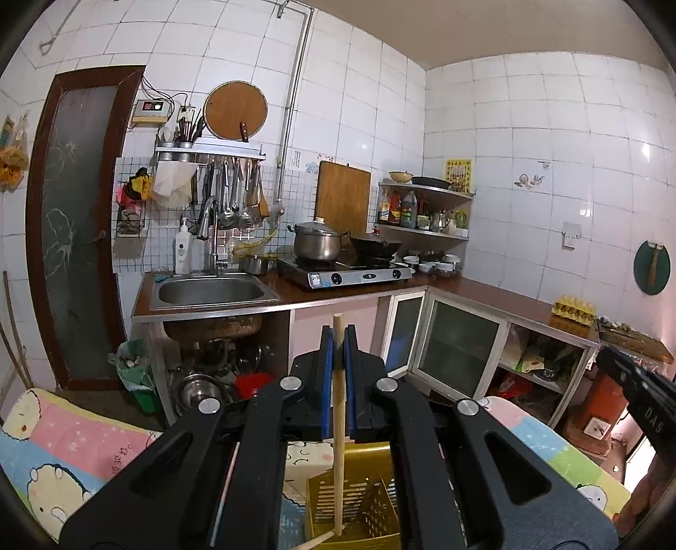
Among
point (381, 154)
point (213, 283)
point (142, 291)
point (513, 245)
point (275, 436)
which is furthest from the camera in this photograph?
point (381, 154)

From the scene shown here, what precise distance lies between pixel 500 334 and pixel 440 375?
1.685 ft

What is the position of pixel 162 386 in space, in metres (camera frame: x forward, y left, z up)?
(0.763, 0.670, -0.446)

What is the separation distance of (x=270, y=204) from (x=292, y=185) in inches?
7.51

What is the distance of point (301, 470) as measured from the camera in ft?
0.929

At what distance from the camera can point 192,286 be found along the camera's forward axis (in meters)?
1.030

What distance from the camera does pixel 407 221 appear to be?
187.6 cm

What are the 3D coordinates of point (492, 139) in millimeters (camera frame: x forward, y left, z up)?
(1592, -1206, 1013)

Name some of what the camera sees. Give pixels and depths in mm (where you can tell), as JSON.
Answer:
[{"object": "egg tray", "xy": [574, 304]}, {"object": "colourful cartoon cover", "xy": [55, 456]}, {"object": "yellow slotted utensil holder", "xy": [359, 508]}, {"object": "steel sink", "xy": [211, 292], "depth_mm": 997}, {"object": "pot", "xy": [317, 245], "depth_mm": 1242}, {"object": "wooden chopstick", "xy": [338, 444]}]

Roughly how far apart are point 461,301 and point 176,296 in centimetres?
141.1

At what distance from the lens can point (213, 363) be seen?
114.9cm

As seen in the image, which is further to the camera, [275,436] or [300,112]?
[300,112]

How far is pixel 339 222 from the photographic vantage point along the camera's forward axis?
172.8cm

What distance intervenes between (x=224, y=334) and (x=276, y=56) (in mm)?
1601

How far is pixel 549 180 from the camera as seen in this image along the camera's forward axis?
4.202 ft

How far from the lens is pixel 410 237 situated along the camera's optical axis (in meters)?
2.118

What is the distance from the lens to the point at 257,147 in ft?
4.208

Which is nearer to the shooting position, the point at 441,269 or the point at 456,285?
the point at 456,285
